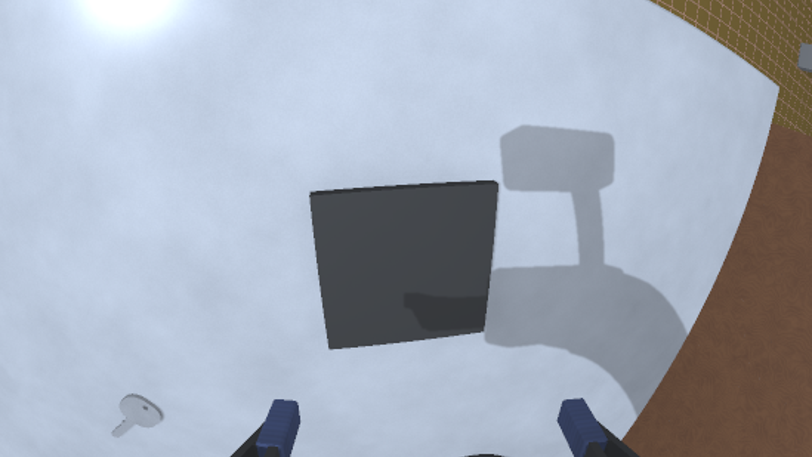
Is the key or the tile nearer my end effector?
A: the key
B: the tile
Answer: B: the tile
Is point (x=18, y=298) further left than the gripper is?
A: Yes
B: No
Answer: A: Yes
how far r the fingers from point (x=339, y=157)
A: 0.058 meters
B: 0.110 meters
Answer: B: 0.110 meters
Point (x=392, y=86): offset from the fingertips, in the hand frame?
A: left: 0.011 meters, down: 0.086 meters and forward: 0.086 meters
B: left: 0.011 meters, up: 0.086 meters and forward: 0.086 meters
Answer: B: left: 0.011 meters, up: 0.086 meters and forward: 0.086 meters
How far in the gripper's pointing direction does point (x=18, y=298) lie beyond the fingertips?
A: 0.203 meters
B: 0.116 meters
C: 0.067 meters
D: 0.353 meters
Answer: C: 0.067 meters
